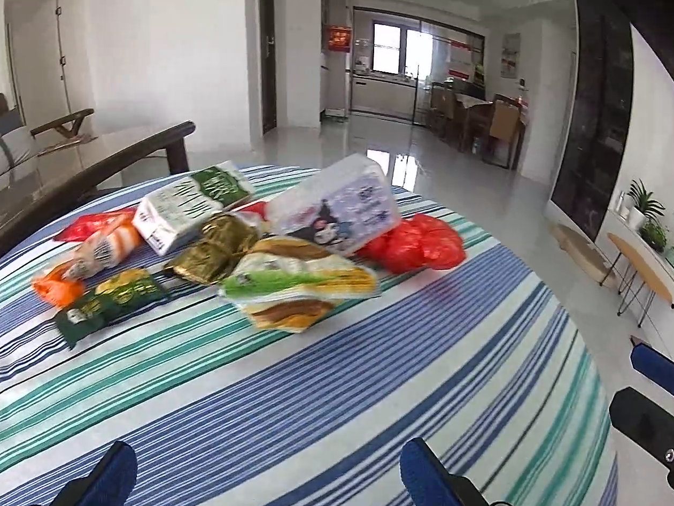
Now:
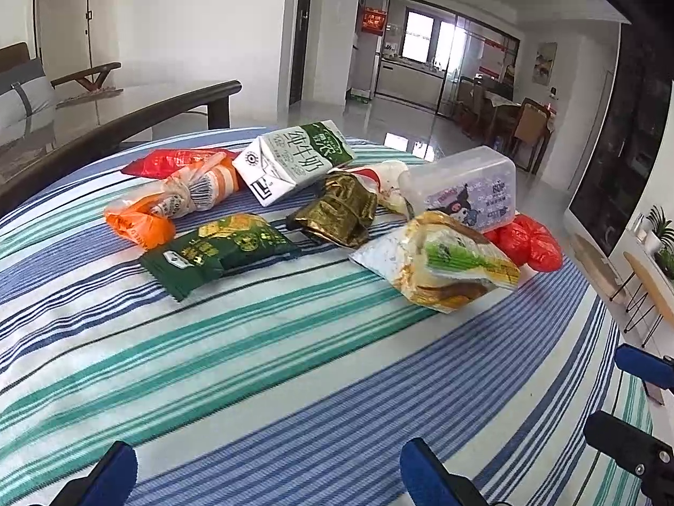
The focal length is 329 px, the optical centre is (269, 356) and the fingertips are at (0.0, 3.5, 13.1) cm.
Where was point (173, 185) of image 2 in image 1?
[81, 251]
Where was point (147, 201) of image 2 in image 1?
[59, 269]
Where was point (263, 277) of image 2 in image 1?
[138, 322]
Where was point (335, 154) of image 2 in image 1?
[228, 194]
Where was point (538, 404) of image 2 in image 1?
[408, 413]
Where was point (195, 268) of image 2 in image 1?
[86, 322]
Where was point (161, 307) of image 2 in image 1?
[63, 354]
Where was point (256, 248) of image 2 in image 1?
[129, 300]
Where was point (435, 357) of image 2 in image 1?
[276, 376]
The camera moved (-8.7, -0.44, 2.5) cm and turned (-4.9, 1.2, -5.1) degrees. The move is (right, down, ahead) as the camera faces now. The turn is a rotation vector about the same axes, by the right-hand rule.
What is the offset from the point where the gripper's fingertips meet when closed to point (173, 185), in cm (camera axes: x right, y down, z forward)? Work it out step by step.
Match in image 1: (81, 251)
Lens distortion: too large to triangulate
Estimated depth ≈ 19.6 cm
Right of the camera ≈ -6.6 cm
Down from the camera ≈ -11.6 cm
From the fingertips = (right, down, depth) - fingertips = (-6.6, -11.6, 19.6) - (0.0, 3.5, 13.1) = (-6.6, -15.1, 6.5) cm
Between the fingers? no
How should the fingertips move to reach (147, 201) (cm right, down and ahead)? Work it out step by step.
Match in image 1: (59, 269)
Lens distortion: too large to triangulate
Estimated depth ≈ 17.8 cm
Right of the camera ≈ -7.6 cm
Down from the camera ≈ -9.6 cm
From the fingertips = (right, down, depth) - fingertips = (-7.6, -9.6, 17.8) - (0.0, 3.5, 13.1) = (-7.6, -13.1, 4.7) cm
Between the fingers? no
